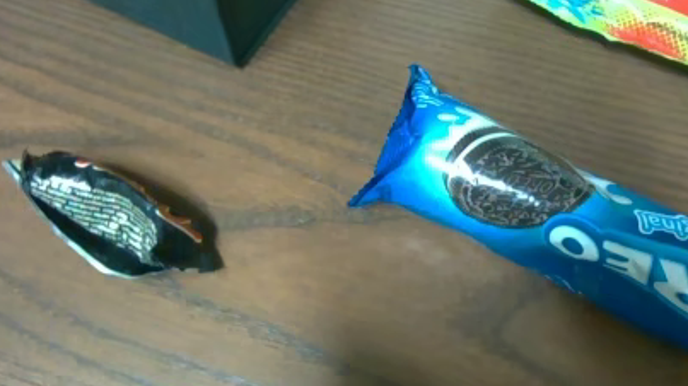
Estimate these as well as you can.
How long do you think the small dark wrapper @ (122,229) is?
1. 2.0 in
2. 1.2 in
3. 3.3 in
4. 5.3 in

3

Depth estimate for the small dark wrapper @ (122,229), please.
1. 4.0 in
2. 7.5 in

2

